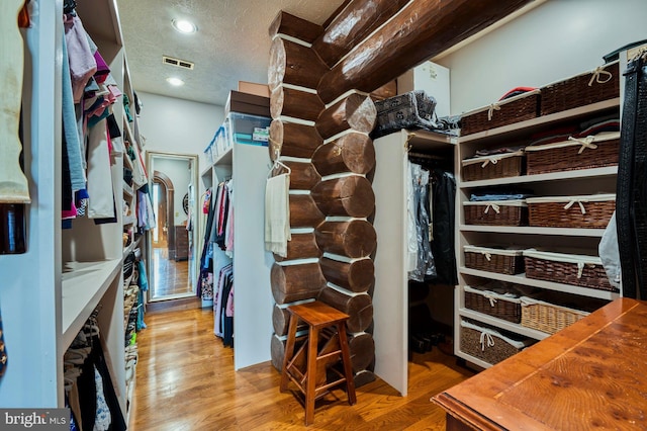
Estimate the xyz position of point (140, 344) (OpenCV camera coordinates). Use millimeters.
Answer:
(-1718, 1207, 2529)

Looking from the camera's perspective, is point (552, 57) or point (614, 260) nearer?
point (614, 260)

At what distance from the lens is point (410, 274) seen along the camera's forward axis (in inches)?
81.4

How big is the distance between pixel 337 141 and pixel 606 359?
1615mm

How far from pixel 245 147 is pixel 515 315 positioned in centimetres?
228

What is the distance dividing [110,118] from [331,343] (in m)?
1.74

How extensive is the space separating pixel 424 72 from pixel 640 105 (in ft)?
5.49

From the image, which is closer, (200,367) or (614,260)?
(614,260)

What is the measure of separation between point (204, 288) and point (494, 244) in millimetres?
3365

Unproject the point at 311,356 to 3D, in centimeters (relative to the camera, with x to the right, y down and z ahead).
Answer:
(-7, 83, 159)

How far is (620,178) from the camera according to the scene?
1.17m

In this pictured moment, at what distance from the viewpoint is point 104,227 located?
1452mm

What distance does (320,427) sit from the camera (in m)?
1.53

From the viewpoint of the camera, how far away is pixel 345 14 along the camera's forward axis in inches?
70.8

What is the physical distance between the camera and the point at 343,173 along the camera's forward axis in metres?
1.85

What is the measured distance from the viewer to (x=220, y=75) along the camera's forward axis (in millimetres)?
3053

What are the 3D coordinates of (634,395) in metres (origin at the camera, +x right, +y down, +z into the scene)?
(0.66, 0.38, 0.57)

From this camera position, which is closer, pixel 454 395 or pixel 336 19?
pixel 454 395

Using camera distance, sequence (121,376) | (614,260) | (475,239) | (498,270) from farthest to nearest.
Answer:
(475,239), (498,270), (121,376), (614,260)

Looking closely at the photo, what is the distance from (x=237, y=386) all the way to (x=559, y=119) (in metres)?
2.73

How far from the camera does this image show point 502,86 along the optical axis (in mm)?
2332

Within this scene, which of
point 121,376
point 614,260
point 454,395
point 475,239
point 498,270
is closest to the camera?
point 454,395

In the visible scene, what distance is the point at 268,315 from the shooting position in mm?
2236
